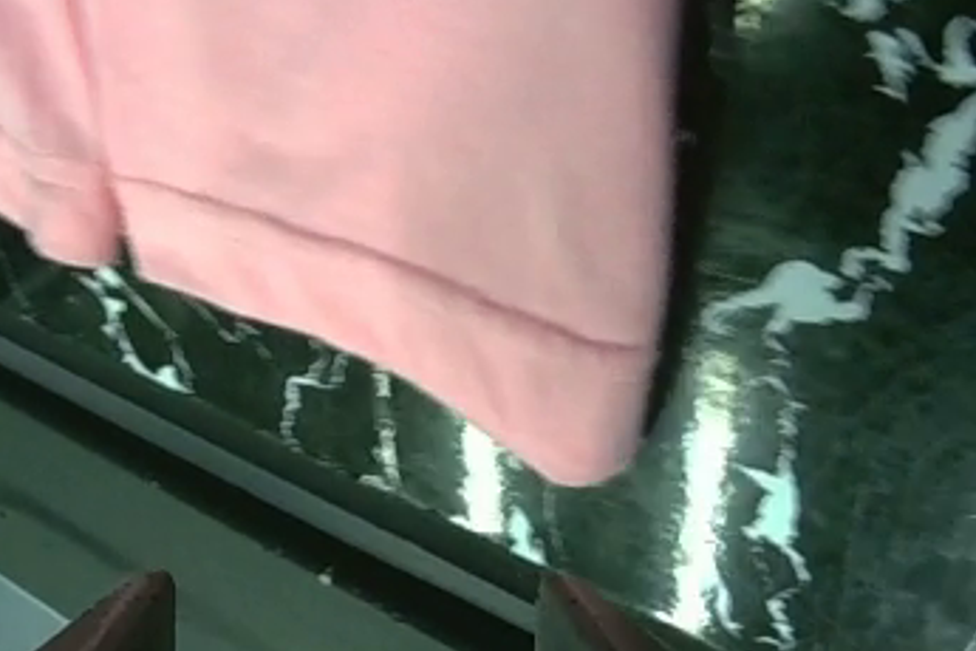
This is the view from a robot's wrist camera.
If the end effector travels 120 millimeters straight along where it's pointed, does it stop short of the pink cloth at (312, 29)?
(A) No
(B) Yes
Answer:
(A) No
